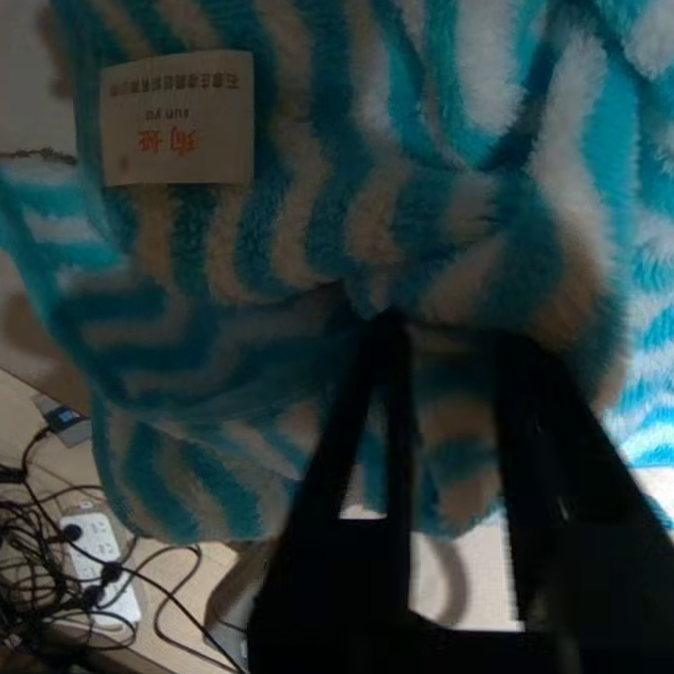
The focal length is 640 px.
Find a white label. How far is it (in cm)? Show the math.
Position in the image: (176, 97)
Edges: (175, 54), (177, 181)
Size in the image = √((177 − 175)² + (181 − 54)²) = 127 px
True size ≈ 2.8 cm
Depth = focal length × true size ÷ size in the image = 640 × 2.8 ÷ 127 = 14.1 cm
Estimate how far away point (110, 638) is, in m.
1.128
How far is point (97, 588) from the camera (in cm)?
108.6
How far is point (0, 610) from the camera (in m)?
1.123
